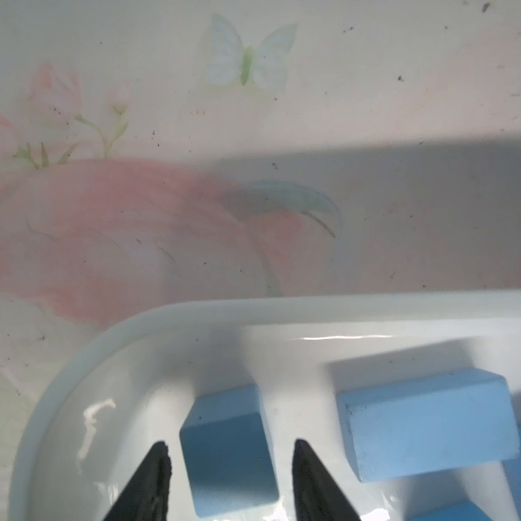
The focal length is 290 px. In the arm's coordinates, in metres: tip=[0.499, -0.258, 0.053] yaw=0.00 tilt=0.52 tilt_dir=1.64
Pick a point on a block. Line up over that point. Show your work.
Block: pixel (440, 422)
Where the gripper would land: (230, 434)
Gap right in the image ~ 0.079 m
Gap up in the image ~ 0.000 m
Image right, in the arm's axes = (cos(yaw), sin(yaw)) = (cos(0.00), sin(0.00)) = (1.000, 0.000)
Image up, in the arm's axes = (-sin(yaw), cos(yaw)) = (0.000, 1.000)
Move = gap right * image right + gap up * image up = 0.079 * (1.000, 0.000) + 0.000 * (0.000, 1.000) = (0.079, 0.000) m
Goal = tip + move = (0.499, -0.258) + (0.079, 0.000) = (0.578, -0.258) m
Distance to move = sqrt(0.079**2 + 0.000**2) = 0.079 m
Lined up before the move (within 0.02 m)? 0.079 >= 0.02, so no
